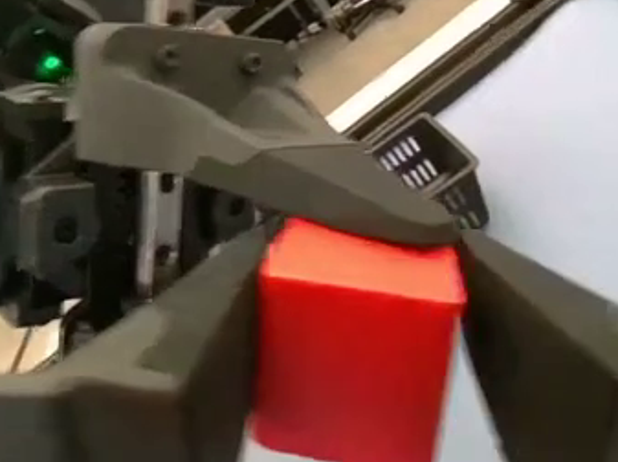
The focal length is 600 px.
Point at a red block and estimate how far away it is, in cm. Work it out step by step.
Pixel: (362, 297)
Edge pixels: (259, 330), (448, 366)
Size in the image = √((448 - 259)² + (366 - 330)²) = 192 px
True size ≈ 2.7 cm
Depth = focal length × true size / size in the image = 600 × 2.7 / 192 = 8.4 cm
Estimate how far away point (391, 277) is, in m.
0.088
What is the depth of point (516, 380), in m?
0.081
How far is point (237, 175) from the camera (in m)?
0.109
